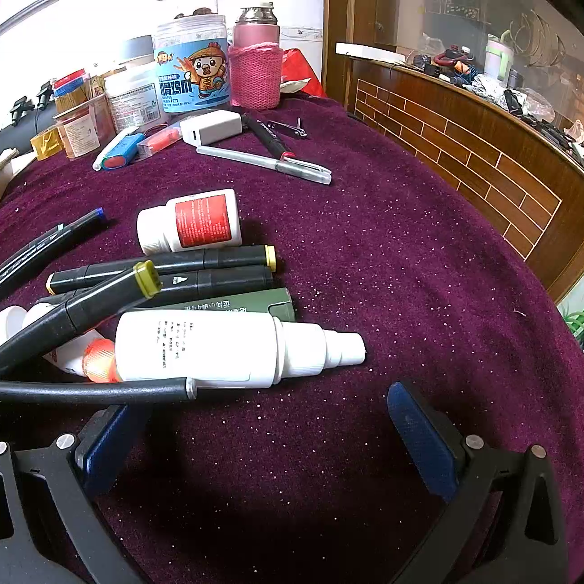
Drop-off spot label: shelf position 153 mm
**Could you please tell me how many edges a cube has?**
Twelve edges.

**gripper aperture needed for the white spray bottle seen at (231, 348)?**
0.029 meters

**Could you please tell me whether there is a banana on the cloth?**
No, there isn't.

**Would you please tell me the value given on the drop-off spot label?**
The drop-off spot label gives 153 mm.

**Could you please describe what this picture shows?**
A robot gripper is positioned over a dark purple cloth scattered with markers, pens, white bottles and jars, with a brick-patterned wooden panel in the background.

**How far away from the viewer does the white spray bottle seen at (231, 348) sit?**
0.094 meters

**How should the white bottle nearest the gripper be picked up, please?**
Gently, around its body, without squeezing hard.

